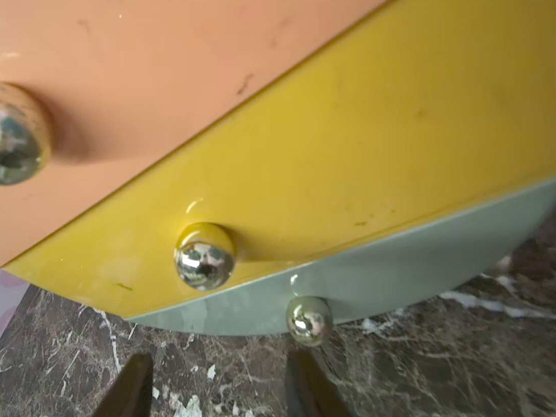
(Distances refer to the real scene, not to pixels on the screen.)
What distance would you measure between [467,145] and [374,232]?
29 millimetres

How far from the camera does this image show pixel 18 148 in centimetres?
5.4

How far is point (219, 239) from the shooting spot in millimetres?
82

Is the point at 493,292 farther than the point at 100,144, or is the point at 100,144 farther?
the point at 493,292

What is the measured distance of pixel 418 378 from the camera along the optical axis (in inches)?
7.97

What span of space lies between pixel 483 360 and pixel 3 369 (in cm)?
61.2

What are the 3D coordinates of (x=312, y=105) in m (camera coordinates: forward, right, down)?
(0.063, 0.006, -0.018)

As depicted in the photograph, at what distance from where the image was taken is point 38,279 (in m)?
0.102

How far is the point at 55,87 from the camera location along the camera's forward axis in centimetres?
5.6

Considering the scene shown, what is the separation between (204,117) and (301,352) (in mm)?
62

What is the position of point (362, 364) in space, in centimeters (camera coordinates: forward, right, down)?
(21.9, 4.6, 8.3)

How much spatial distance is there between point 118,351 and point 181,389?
0.107 meters

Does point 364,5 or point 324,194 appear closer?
point 364,5

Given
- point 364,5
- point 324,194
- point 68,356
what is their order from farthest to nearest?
point 68,356 > point 324,194 > point 364,5

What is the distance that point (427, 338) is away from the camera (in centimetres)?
20.8

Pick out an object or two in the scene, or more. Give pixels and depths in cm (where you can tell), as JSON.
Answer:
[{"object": "peach drawer", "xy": [99, 4], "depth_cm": 4.9}, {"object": "grey-green drawer", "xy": [416, 278]}, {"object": "yellow drawer", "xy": [389, 146], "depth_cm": 7.1}]

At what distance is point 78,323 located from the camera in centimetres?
40.7

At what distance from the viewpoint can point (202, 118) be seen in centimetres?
6.3
